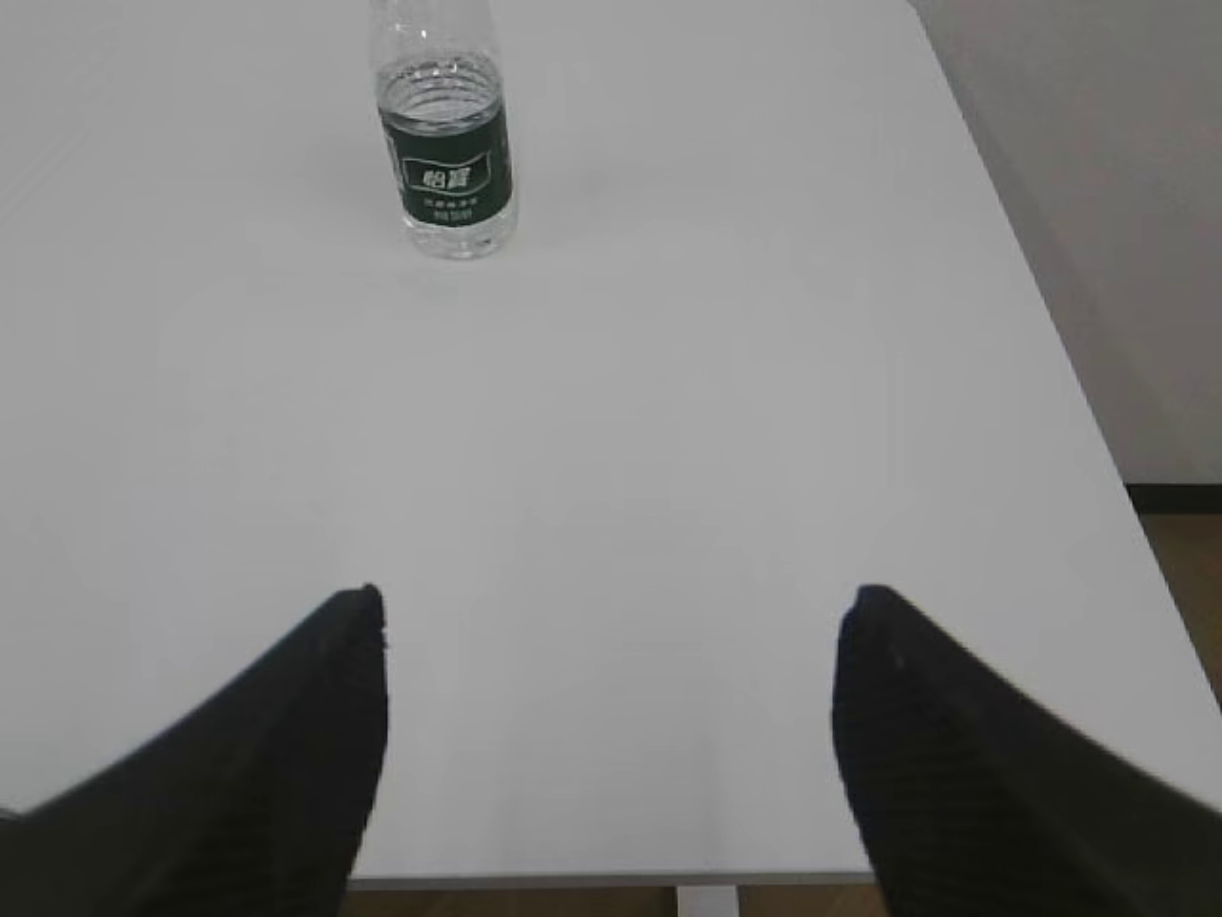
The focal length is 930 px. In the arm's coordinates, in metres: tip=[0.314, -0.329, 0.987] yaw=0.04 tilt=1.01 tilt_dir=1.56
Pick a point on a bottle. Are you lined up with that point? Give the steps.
Bottle: at (445, 128)
Going straight down, the gripper lands at: (539, 885)
Error right in the picture ≈ -0.053 m
Error up in the picture ≈ 0.300 m
Picture right, in the arm's axes = (cos(yaw), sin(yaw)) = (cos(0.04), sin(0.04)) = (0.999, 0.040)
Picture up, in the arm's axes = (-sin(yaw), cos(yaw)) = (-0.040, 0.999)
Move = error right × picture right + error up × picture up = -0.053 × (0.999, 0.040) + 0.300 × (-0.040, 0.999) = (-0.065, 0.298) m
Goal = tip + move = (0.314, -0.329) + (-0.065, 0.298) = (0.249, -0.031) m
Length of the move = √((-0.065)² + 0.298²) = 0.305 m
Lined up (within 0.02 m)? 0.305 ≥ 0.02, so no
